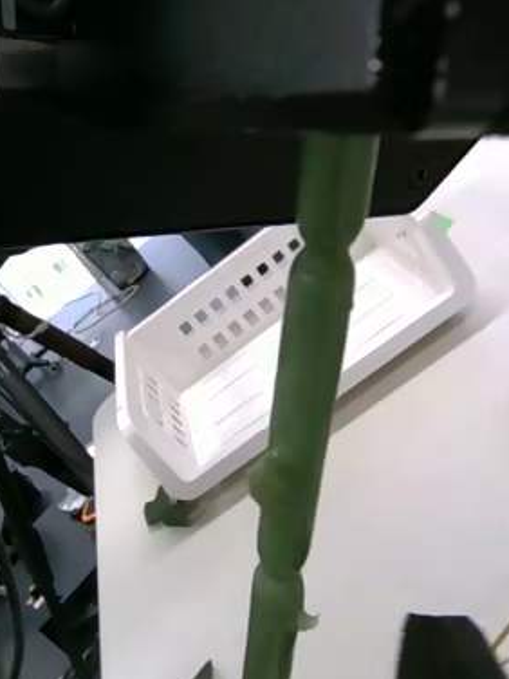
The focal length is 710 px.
i need the depth for the spot at (235, 616)
(Unit: cm)
Answer: 59.2
i need the depth for the spot at (92, 279)
(Unit: cm)
Answer: 437.5
i need the depth for the spot at (17, 369)
(Unit: cm)
Answer: 114.5
i need the depth for the spot at (457, 266)
(Unit: cm)
Answer: 68.4
